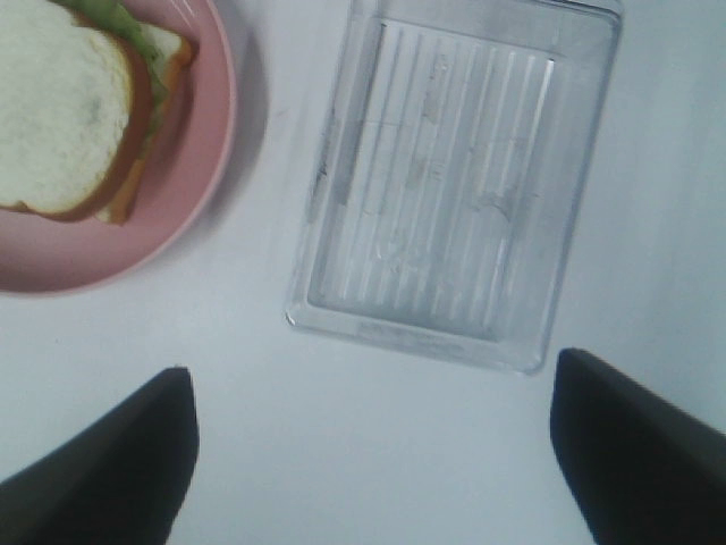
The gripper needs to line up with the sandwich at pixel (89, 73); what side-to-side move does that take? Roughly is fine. 123 millimetres left
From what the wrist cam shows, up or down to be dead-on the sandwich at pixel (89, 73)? up
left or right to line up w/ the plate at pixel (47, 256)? left
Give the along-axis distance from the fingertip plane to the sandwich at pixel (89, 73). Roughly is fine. 179 millimetres
